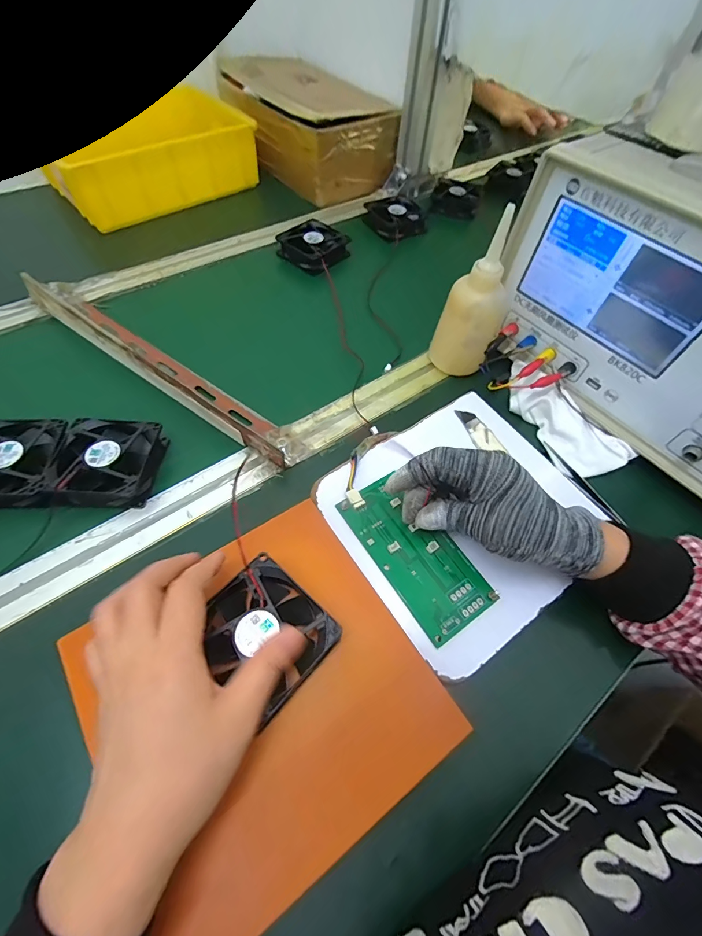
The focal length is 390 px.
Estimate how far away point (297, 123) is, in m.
0.61
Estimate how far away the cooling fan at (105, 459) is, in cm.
35.1
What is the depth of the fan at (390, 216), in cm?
62.0
